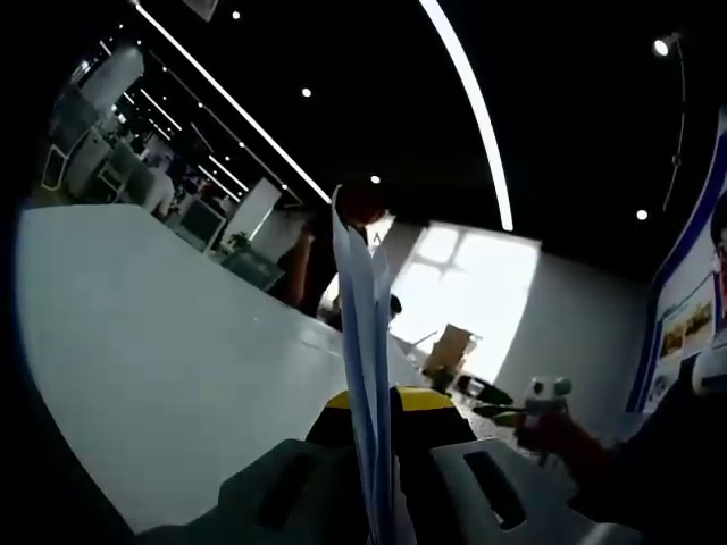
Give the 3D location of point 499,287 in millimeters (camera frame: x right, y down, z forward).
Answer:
(1373, 154, 2550)

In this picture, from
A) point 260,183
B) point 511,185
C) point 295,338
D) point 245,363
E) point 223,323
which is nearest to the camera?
point 245,363

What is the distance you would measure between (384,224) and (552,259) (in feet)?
9.264

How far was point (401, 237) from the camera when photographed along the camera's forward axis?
381.0 cm

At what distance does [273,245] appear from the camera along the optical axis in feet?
18.146

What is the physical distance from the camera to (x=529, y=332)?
208.6cm

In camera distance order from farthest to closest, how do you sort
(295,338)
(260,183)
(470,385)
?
(260,183) > (470,385) > (295,338)

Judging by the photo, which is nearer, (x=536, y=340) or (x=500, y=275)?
(x=536, y=340)

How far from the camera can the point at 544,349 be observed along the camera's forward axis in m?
1.900

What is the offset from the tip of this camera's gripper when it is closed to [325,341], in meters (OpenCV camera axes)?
(-0.189, 0.180, 0.671)

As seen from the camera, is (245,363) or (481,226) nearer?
(245,363)

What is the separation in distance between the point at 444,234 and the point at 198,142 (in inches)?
138.27

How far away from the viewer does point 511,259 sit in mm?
2663

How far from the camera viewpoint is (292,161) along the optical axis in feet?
11.830

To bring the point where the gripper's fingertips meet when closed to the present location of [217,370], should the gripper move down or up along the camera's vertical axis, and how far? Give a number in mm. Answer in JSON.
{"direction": "down", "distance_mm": 41}

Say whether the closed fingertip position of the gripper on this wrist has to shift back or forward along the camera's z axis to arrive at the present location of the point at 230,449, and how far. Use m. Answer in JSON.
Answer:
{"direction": "back", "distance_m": 0.030}

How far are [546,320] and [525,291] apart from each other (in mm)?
445

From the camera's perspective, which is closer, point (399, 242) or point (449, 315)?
point (449, 315)

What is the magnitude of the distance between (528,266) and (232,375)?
3008 millimetres

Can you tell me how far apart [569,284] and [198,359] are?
9.804ft

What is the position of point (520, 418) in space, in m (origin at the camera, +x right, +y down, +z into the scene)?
(0.240, 0.247, 0.306)

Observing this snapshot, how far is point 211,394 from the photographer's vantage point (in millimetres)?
136

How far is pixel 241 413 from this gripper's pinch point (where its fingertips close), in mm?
123

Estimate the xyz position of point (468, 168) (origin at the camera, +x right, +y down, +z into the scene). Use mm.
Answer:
(1097, -1326, 2659)

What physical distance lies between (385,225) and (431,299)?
1802 millimetres

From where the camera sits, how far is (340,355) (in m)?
0.690

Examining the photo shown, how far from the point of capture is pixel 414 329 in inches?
109.86
